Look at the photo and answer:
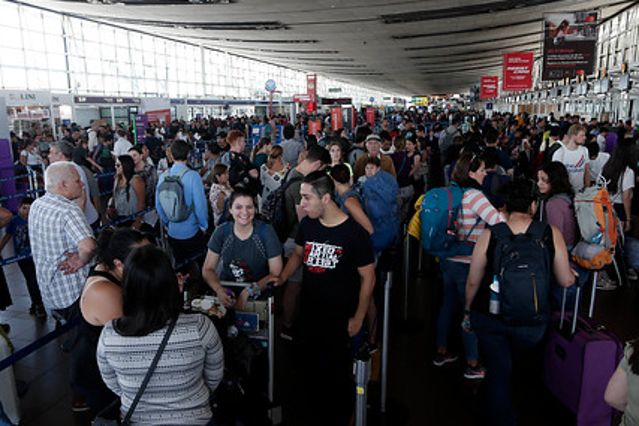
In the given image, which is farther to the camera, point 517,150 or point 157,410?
point 517,150

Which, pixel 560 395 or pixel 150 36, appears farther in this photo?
pixel 150 36

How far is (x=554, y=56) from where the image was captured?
1868cm

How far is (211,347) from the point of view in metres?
2.01

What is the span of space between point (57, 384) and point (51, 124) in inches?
674

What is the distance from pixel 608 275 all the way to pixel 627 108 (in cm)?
1975

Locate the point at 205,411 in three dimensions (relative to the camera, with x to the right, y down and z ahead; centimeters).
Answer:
(-45, 79, 203)

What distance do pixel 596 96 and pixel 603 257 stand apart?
61.5 ft

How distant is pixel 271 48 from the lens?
1859 inches

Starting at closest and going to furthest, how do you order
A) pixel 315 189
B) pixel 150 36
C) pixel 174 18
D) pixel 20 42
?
1. pixel 315 189
2. pixel 20 42
3. pixel 174 18
4. pixel 150 36

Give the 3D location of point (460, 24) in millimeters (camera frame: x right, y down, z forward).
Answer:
(8845, -11747, 32774)

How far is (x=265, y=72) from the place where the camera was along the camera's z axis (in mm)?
65898

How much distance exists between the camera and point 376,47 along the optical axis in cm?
4289

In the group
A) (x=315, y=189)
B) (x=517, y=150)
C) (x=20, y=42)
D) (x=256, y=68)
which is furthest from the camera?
(x=256, y=68)

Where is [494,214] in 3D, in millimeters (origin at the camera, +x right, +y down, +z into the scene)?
(1294, 14, 3766)

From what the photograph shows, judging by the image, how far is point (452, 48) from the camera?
43768 mm

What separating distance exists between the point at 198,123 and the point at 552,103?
22.3 meters

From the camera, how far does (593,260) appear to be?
4081 mm

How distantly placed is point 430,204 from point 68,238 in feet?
8.23

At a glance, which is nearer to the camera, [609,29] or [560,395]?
[560,395]

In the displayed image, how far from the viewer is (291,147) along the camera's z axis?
885 cm

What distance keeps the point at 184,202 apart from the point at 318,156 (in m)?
1.40

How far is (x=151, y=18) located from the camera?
102ft
